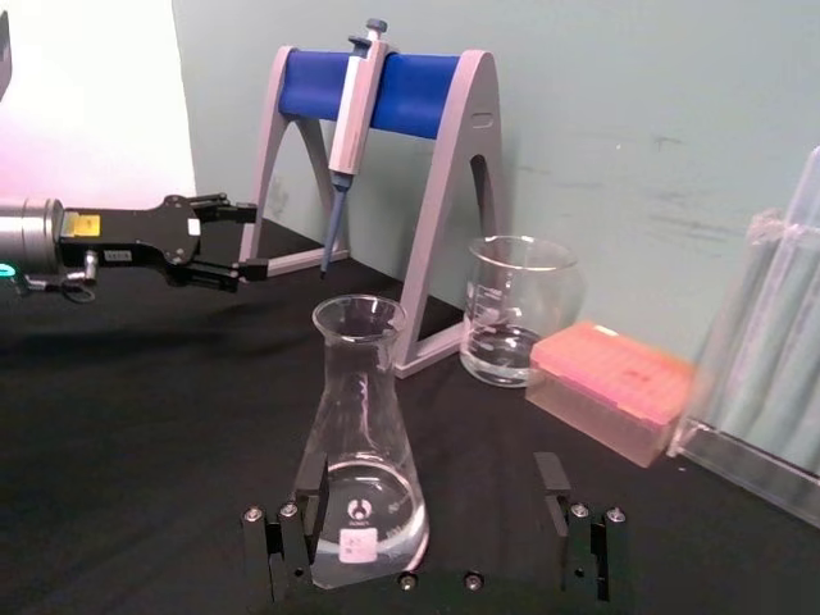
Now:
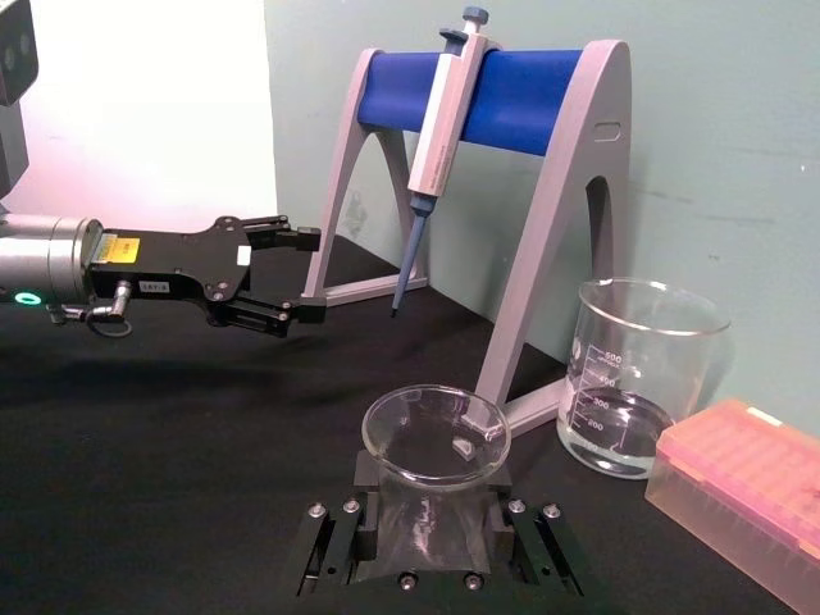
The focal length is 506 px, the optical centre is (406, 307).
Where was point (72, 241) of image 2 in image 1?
[42, 217]
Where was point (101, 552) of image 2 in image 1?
[97, 471]
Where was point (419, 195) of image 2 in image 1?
[338, 174]
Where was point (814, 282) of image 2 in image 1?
[631, 229]
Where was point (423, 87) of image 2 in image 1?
[336, 82]
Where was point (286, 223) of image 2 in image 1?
[225, 200]
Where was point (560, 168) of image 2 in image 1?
[448, 148]
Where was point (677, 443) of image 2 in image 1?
[544, 353]
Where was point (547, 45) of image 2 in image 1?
[437, 48]
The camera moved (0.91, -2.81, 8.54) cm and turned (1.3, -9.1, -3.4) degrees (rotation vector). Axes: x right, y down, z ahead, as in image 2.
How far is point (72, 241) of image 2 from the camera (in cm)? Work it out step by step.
In image 1: (42, 217)
Lens distortion: small
Without the rotation = (42, 217) rotated by (-1.3, 9.1, 3.4) degrees = (158, 219)
Shift in x = 158 − 72 = 86 px
Pixels from centre = 158 − 406 = -248 px
Depth = (focal length × move right − pixels from centre × move ahead) / shift = (506 × 0.91 − (-248) × 8.54) / 86 = (460.46 − (-2117.92)) / 86 = 2578.38 / 86 = 30.0 cm
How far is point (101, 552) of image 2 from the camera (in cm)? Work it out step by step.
In image 1: (97, 471)
Lens distortion: small
Without the rotation = (97, 471) rotated by (-1.3, 9.1, 3.4) degrees = (188, 455)
Shift in y = 455 − 552 = -97 px
Pixels from centre = 455 − 307 = 148 px
Depth = (focal length × move down − pixels from centre × move ahead) / shift = (506 × (-2.81) − 148 × 8.54) / (-97) = (-1421.86 − 1263.92) / (-97) = -2685.78 / (-97) = 27.7 cm
